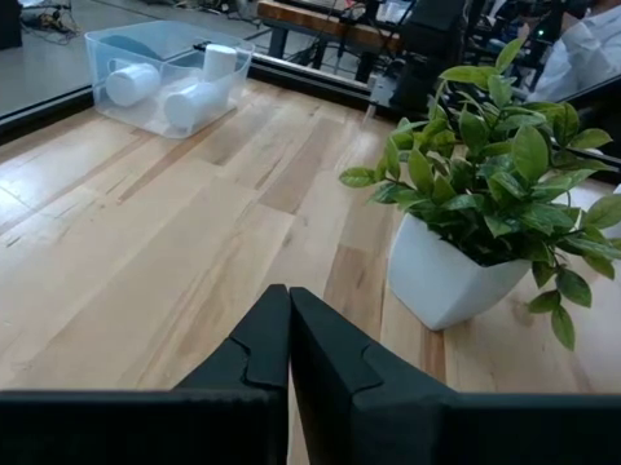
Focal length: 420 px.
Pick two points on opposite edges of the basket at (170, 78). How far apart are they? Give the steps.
True size: about 19.4 cm
Opposite edges: (89, 60), (235, 93)
Size in pixels = sqrt((235 - 89)^2 + (93 - 60)^2) = 150 px
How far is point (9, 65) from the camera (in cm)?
311.4
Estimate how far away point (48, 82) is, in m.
3.014
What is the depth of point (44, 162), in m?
0.392
